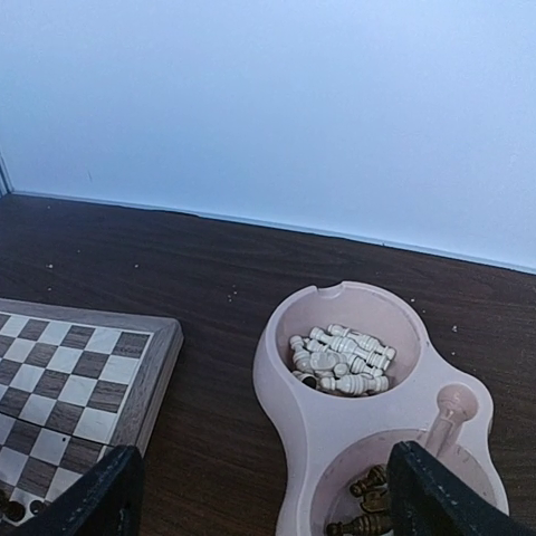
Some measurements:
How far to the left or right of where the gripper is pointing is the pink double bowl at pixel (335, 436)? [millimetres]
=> right by 48 mm
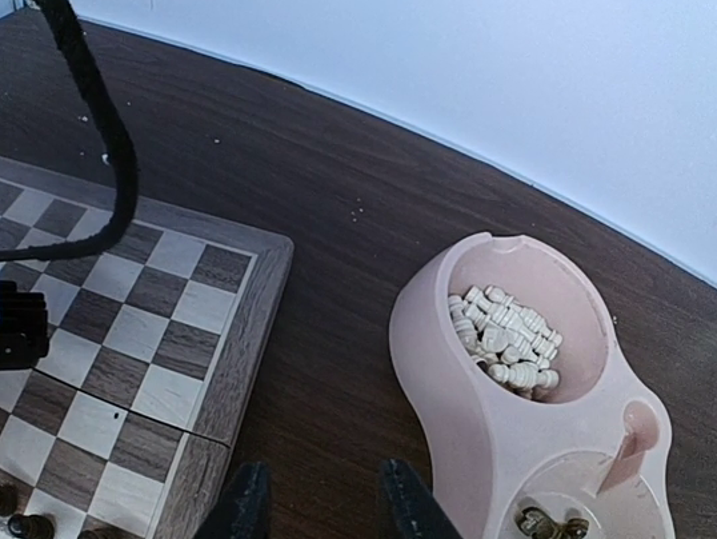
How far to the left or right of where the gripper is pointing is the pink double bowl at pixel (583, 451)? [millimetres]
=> right by 143 mm
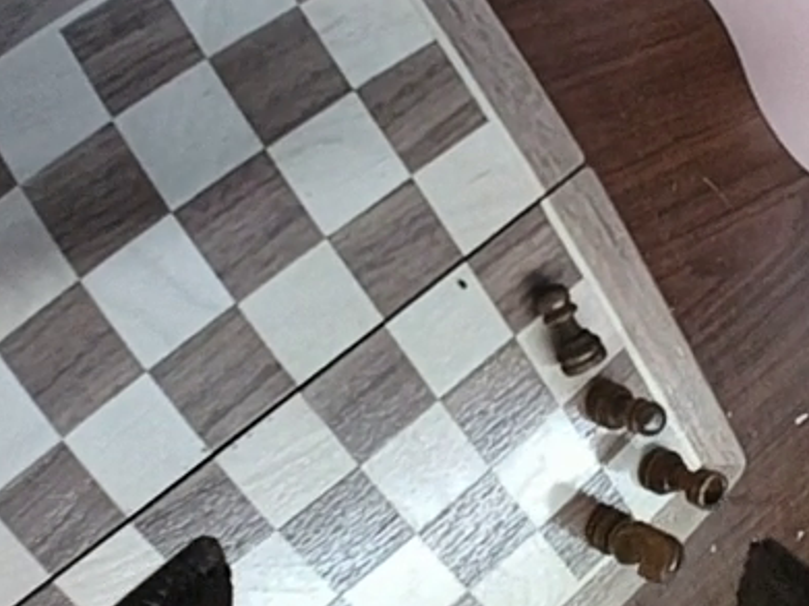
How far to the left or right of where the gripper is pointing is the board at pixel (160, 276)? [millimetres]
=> left by 86 mm
